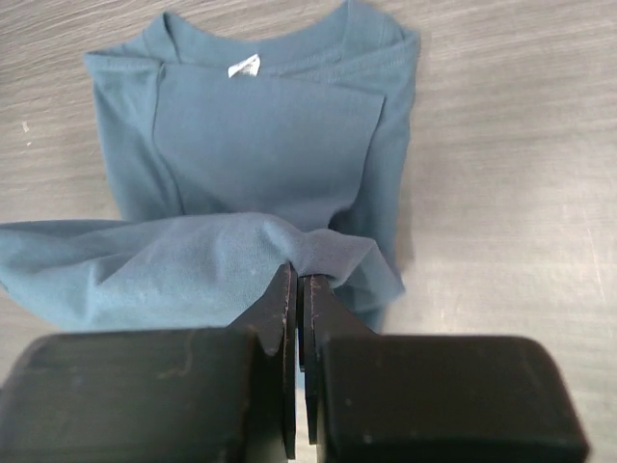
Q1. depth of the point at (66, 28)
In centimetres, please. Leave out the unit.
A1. 35.2

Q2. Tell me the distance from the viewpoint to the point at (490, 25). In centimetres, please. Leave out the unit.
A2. 22.5

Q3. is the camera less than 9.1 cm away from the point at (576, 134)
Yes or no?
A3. No

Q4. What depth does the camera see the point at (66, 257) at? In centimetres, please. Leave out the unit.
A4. 20.4

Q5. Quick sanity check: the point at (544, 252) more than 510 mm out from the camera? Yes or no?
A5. No

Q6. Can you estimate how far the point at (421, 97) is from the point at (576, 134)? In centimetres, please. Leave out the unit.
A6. 9.3

